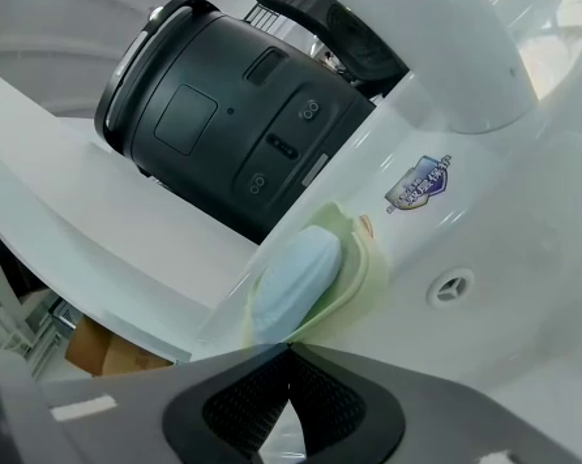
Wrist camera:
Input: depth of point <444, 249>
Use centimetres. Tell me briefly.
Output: Approximately 7.8 centimeters.
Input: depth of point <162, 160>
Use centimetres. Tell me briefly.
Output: Approximately 46.1 centimeters.
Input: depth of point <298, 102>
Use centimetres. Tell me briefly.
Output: Approximately 44.5 centimeters.
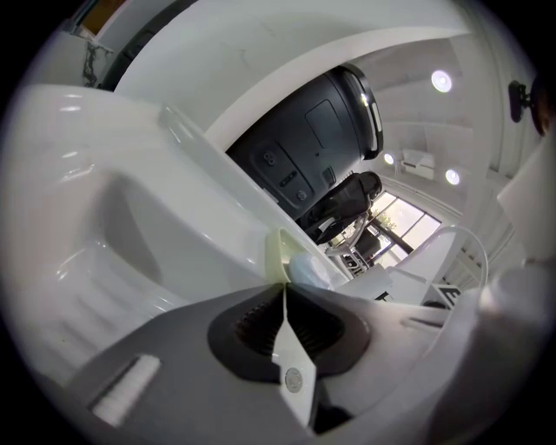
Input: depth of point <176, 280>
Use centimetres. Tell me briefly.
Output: Approximately 7.9 centimeters.
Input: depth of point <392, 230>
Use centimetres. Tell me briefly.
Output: Approximately 423.0 centimeters.
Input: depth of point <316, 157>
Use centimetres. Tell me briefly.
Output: Approximately 48.4 centimeters.
